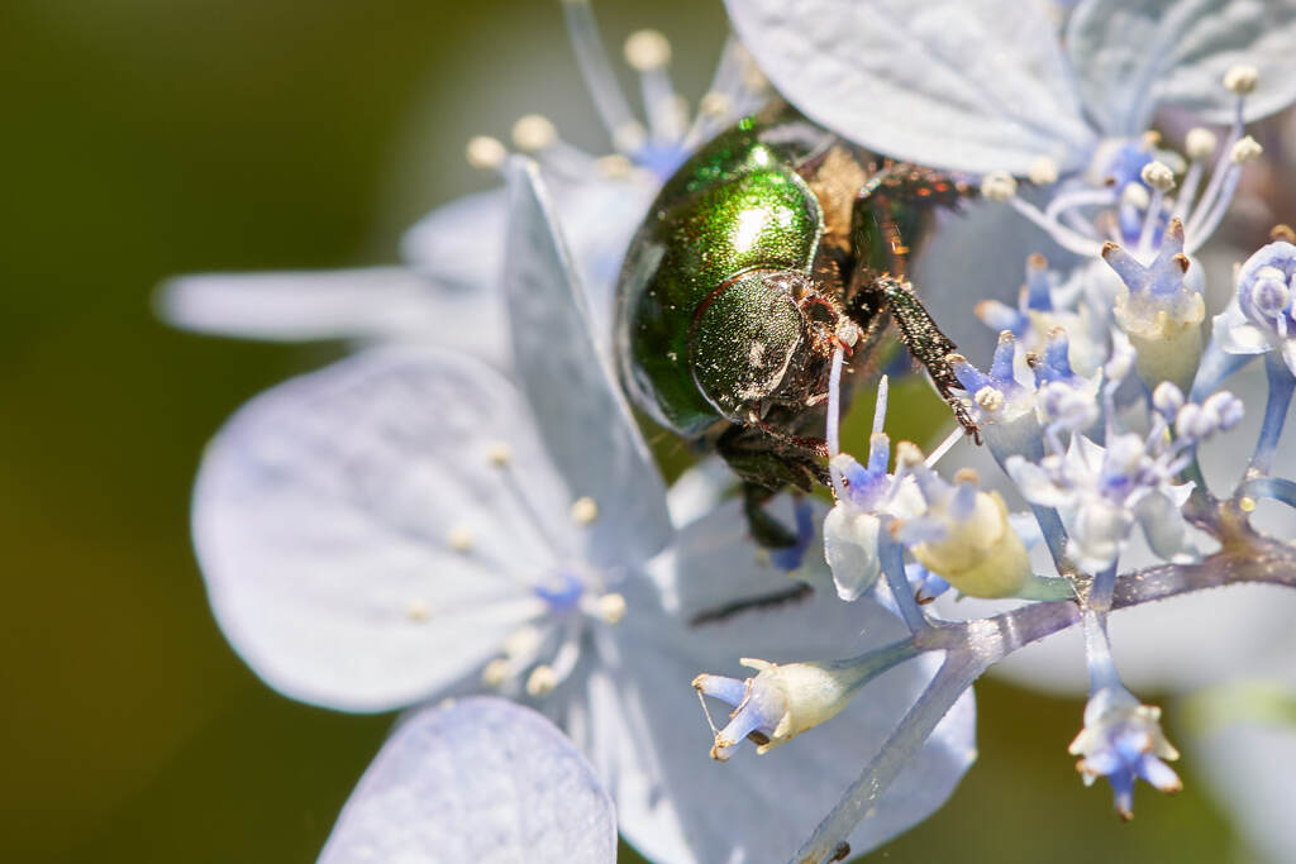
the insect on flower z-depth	5.7 cm.
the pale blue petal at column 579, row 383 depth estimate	6.3 cm.
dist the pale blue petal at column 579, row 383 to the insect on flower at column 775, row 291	0.8 cm.
